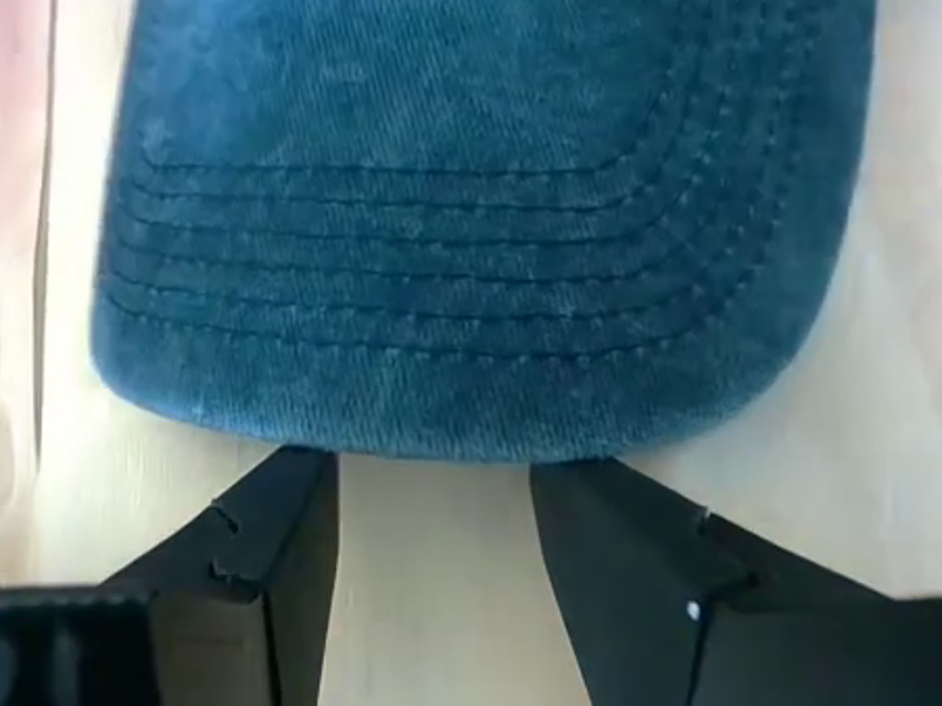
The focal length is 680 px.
up-down alignment to the hat at 481,186, tool frame:
up 4.1 cm
forward gap from fingertips along the tool axis to the hat at 481,186:
1.5 cm
the hat at 481,186 left/right from fingers:
right 0.6 cm
